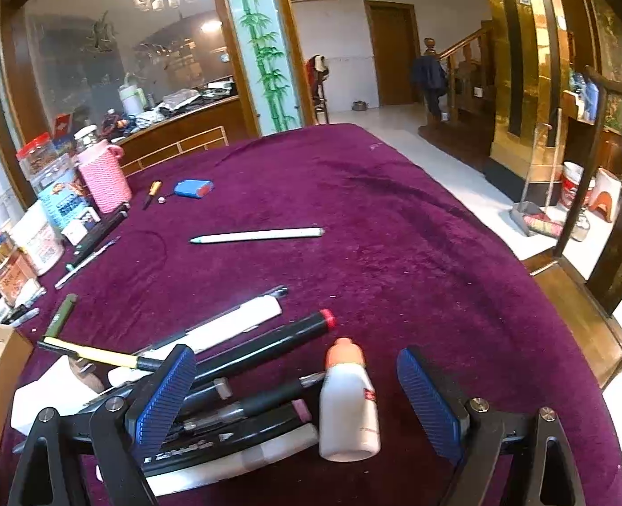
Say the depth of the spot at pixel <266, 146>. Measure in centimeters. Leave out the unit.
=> 53.9
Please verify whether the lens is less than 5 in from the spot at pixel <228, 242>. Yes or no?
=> no
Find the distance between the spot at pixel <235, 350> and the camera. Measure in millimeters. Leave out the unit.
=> 159
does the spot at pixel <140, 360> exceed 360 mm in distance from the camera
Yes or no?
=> no
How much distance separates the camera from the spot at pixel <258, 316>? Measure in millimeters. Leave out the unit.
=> 185
